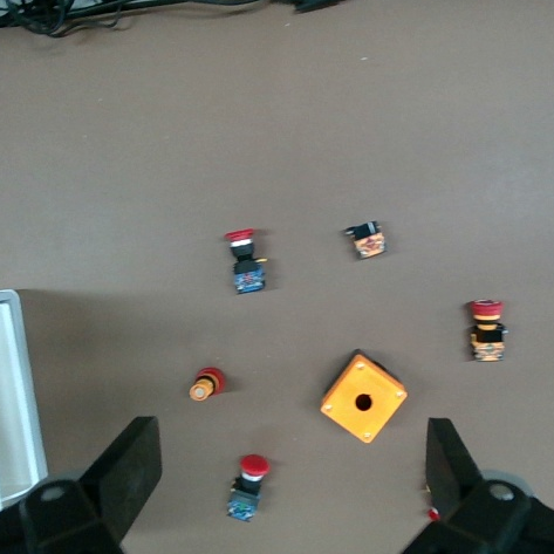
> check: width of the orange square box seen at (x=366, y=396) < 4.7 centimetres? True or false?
False.
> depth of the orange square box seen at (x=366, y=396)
54.9 centimetres.
